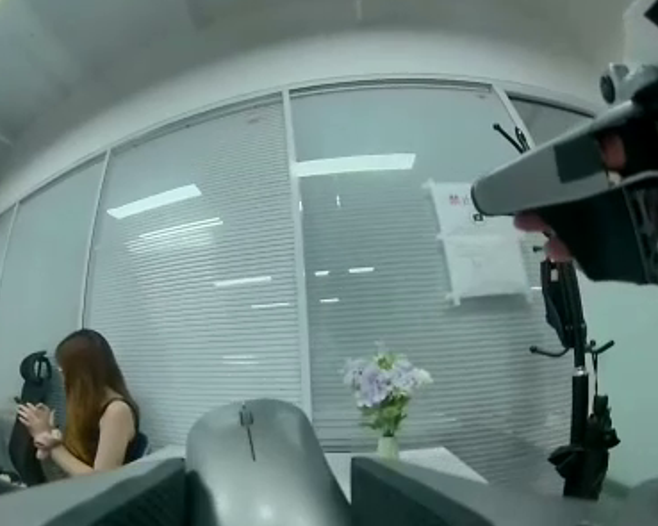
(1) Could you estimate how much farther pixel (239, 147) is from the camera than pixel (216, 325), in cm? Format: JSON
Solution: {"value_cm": 28.2}
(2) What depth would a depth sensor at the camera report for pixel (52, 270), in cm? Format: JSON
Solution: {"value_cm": 102.0}
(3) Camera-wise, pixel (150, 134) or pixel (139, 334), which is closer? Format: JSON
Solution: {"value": "pixel (139, 334)"}
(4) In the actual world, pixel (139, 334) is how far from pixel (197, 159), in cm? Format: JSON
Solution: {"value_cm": 85.2}
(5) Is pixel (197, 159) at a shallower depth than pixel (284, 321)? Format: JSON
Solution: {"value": false}
